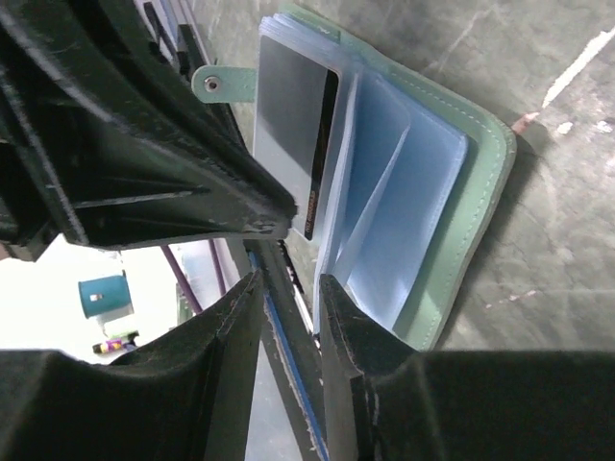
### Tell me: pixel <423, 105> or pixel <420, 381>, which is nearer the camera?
Pixel <420, 381>.

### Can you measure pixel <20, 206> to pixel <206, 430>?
Approx. 12.7 centimeters.

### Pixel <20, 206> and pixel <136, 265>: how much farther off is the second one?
Approx. 244.6 centimeters.

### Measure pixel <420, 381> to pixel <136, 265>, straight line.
Approx. 278.8 centimeters.

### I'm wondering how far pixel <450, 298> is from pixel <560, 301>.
Approx. 3.8 centimeters.

